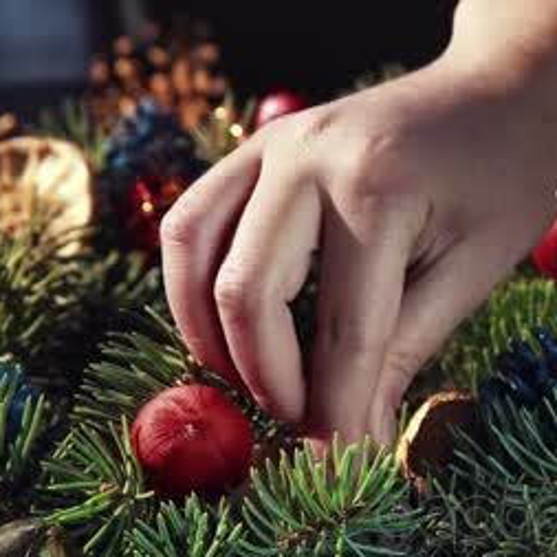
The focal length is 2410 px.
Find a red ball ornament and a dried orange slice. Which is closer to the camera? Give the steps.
Red ball ornament: at (192, 441), depth ≈ 58.3 cm
Dried orange slice: at (29, 190), depth ≈ 76.4 cm
Comparison: 58.3 < 76.4
Closer to the camera: red ball ornament
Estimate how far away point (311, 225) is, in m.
0.586
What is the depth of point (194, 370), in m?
0.621
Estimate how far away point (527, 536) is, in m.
0.592
